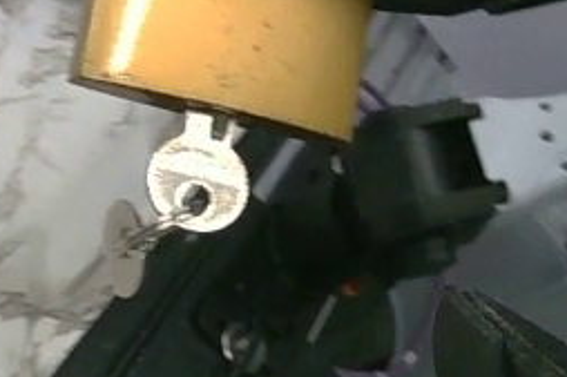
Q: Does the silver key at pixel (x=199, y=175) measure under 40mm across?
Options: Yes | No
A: Yes
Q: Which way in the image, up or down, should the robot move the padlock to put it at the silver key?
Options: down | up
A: down
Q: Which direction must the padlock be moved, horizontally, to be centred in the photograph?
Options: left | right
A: right
